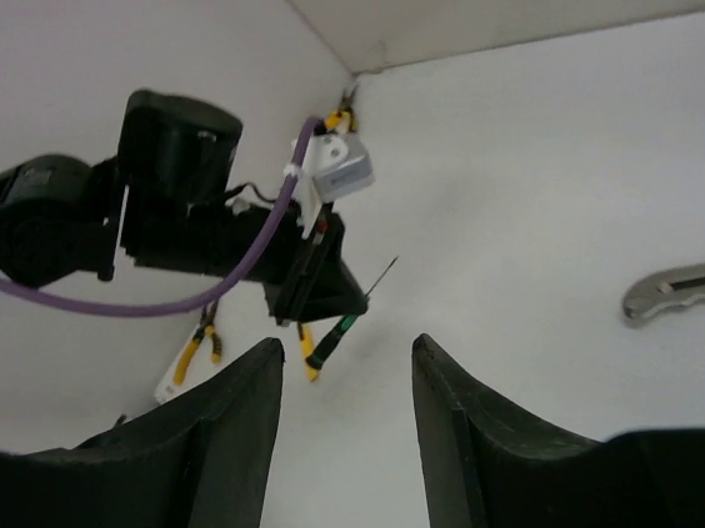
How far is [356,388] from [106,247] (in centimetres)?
30.8

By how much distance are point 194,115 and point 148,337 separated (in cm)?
58.5

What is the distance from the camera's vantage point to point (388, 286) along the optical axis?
1.928 feet

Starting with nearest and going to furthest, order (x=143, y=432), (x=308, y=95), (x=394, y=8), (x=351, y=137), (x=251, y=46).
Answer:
1. (x=143, y=432)
2. (x=351, y=137)
3. (x=394, y=8)
4. (x=251, y=46)
5. (x=308, y=95)

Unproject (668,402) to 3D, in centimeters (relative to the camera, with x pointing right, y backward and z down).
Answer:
(22.3, -33.7, 9.8)

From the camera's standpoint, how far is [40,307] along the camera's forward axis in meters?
0.71

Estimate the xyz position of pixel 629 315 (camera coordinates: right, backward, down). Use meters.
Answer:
(0.216, -0.378, 0.040)

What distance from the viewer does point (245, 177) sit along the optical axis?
33.68 inches

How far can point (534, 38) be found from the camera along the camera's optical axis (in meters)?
0.65

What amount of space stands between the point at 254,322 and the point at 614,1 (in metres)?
0.61

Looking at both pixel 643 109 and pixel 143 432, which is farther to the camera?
pixel 643 109

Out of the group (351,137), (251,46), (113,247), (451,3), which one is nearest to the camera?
(113,247)

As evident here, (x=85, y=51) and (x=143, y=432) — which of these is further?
(x=85, y=51)

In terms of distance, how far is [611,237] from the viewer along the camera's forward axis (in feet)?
1.42

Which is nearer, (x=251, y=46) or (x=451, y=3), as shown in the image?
(x=451, y=3)

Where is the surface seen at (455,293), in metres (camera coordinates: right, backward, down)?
(0.108, -0.515, 0.031)

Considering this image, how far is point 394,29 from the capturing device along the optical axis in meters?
0.78

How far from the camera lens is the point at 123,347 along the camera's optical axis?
78.0cm

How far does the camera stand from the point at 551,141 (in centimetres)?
53.7

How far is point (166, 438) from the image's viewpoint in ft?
0.24

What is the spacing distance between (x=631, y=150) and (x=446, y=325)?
24.4 cm

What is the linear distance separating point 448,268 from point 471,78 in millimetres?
316

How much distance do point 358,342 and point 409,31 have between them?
0.49m
